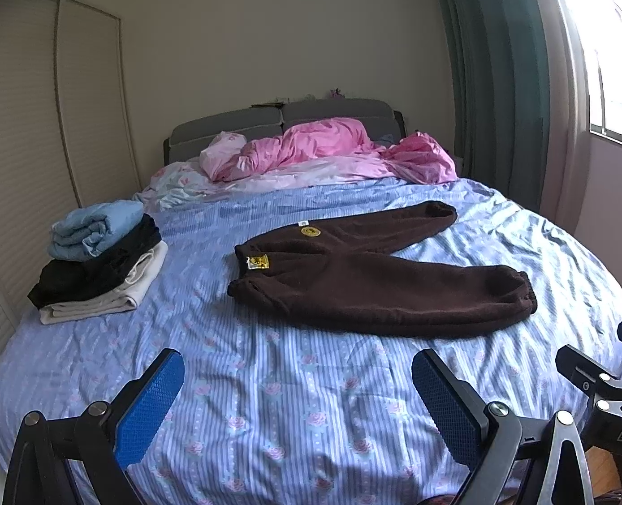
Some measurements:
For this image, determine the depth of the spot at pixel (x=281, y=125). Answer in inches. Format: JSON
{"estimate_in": 75.5}

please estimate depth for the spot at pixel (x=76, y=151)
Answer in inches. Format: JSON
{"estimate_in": 49.5}

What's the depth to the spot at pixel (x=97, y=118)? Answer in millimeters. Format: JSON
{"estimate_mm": 1446}

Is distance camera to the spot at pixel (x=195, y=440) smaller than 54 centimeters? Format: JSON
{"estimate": true}

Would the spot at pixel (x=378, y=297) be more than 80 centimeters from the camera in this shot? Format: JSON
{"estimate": false}

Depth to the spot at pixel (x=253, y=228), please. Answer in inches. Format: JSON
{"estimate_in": 28.1}

